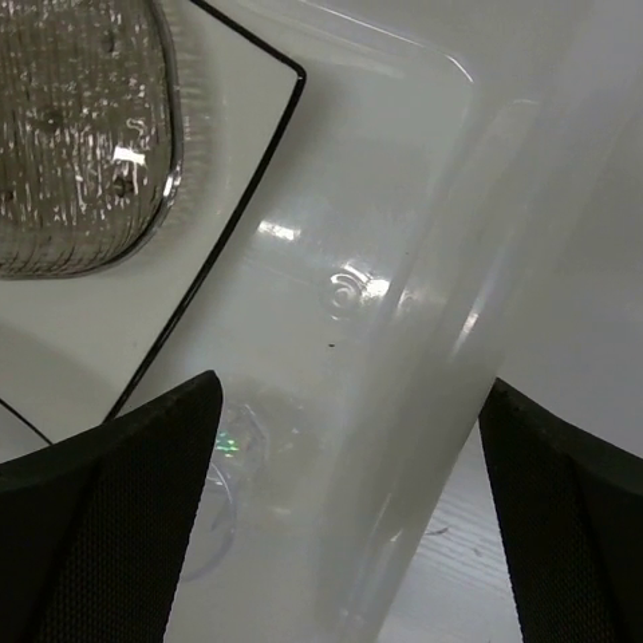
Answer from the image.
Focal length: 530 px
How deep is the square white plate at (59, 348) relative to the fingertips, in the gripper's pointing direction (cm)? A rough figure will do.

7

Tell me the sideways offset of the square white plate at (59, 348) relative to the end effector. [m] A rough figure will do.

left by 0.15

